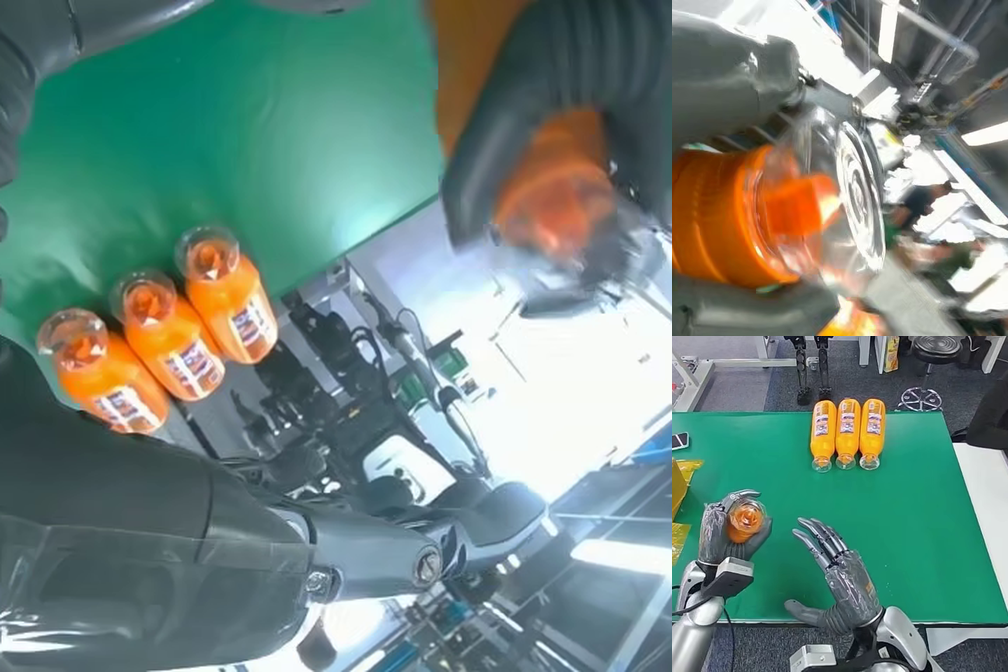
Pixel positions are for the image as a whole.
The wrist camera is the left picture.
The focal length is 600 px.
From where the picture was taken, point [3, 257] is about 0.50 m away.
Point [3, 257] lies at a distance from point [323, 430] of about 1.32 m.
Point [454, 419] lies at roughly 1.72 m from the camera.
